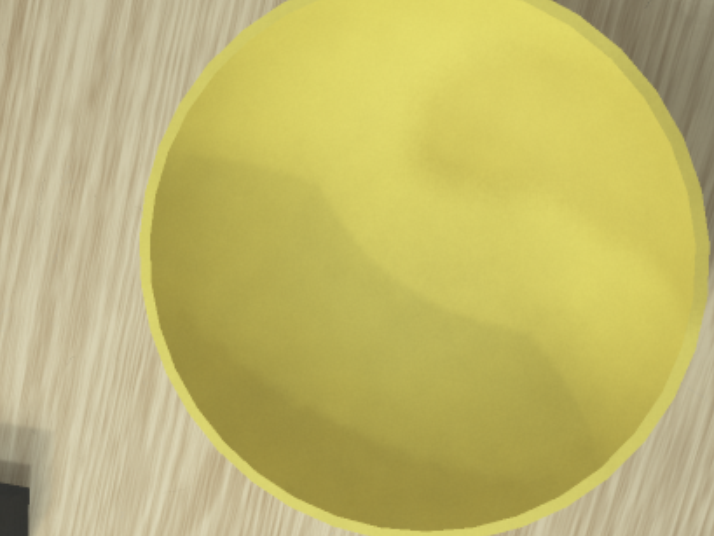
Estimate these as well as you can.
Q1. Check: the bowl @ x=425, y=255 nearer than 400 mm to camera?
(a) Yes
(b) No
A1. a

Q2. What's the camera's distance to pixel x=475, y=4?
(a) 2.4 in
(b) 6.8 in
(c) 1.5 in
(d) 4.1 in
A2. b

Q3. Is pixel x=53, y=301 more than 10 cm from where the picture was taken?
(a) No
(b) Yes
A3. b

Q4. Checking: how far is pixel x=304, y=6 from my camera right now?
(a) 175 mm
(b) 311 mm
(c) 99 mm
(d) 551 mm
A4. a

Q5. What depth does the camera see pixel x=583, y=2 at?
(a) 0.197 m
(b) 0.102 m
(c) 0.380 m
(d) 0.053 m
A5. a

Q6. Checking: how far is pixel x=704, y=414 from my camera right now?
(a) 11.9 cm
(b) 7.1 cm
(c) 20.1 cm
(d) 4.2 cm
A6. c

